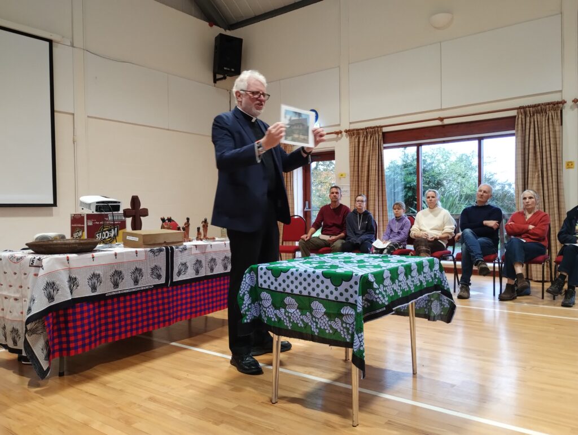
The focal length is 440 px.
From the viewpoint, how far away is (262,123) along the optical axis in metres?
2.51

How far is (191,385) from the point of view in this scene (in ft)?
7.18

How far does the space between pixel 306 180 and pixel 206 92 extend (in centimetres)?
247

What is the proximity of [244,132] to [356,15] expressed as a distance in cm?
565

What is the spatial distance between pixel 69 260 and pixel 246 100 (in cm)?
124

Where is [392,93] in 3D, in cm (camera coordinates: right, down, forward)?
(158, -189, 669)

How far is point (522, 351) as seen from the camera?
269cm

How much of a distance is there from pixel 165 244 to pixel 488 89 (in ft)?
16.3

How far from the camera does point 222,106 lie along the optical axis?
847 centimetres

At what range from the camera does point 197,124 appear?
800 centimetres

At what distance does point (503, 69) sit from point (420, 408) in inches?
207

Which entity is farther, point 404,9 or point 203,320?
point 404,9

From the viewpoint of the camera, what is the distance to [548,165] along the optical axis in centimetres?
538

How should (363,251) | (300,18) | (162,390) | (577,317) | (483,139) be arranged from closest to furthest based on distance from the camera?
1. (162,390)
2. (577,317)
3. (363,251)
4. (483,139)
5. (300,18)

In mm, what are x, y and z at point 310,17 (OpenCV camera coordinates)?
(374, -3450, 7570)

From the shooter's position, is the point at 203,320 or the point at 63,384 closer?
the point at 63,384

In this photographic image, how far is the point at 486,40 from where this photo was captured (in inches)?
231

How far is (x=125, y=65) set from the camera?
22.4 ft

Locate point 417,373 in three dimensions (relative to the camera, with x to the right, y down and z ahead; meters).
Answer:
(0.68, 0.82, 2.32)

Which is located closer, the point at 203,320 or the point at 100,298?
the point at 100,298

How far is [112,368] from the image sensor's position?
2465 millimetres

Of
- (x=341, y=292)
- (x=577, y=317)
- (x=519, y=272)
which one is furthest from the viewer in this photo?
(x=519, y=272)

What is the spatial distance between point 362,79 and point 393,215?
7.29ft
